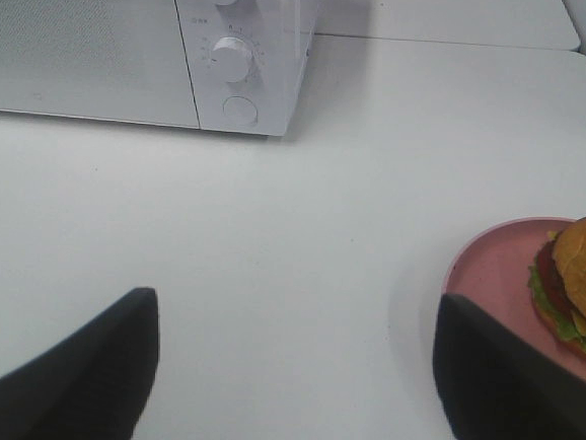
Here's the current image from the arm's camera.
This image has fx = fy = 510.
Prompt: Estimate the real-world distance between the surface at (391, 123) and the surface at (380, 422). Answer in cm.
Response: 30

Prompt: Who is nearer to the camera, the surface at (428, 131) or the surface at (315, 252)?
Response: surface at (315, 252)

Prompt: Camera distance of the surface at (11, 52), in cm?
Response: 46

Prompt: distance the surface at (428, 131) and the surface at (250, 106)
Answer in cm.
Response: 18

